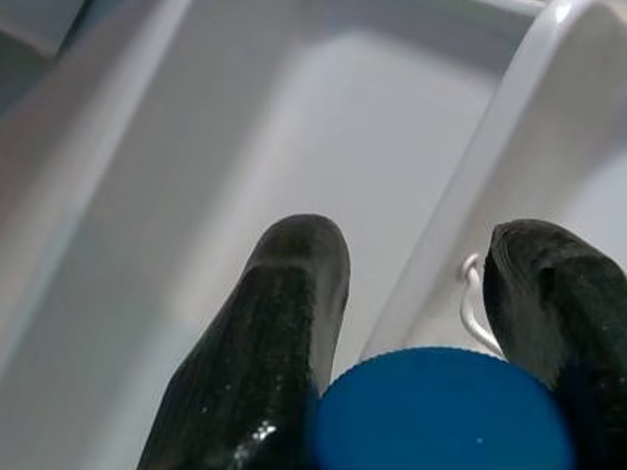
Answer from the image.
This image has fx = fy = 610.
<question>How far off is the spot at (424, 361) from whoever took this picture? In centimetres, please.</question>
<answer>7.1 centimetres or so.</answer>
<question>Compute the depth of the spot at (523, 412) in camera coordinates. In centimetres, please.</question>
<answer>6.4 centimetres or so.</answer>
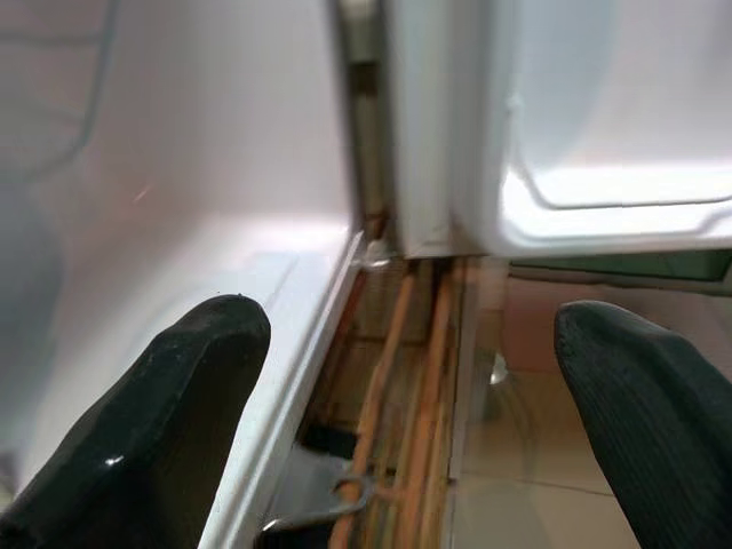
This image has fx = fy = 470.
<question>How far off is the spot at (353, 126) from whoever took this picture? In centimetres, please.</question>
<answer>29.1 centimetres or so.</answer>
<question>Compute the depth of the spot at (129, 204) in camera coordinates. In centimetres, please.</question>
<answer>33.4 centimetres or so.</answer>
